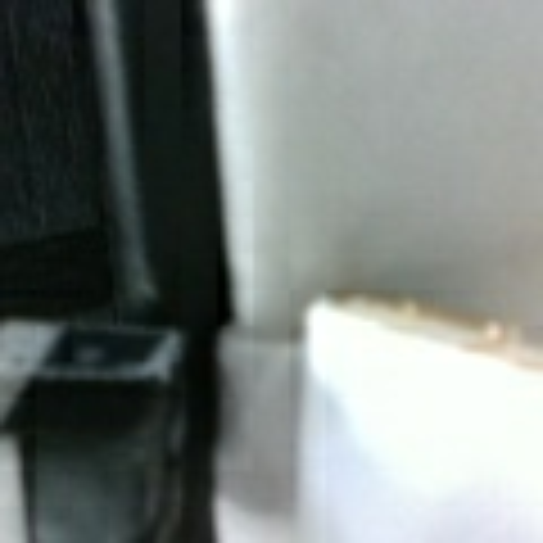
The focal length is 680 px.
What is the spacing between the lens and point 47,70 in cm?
19.9

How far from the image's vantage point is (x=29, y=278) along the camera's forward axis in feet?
0.73

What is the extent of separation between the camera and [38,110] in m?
0.20

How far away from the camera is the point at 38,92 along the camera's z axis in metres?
0.20

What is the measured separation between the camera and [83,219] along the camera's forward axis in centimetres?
22.4

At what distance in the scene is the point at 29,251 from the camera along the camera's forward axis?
22.1 centimetres

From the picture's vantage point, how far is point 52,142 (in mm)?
209
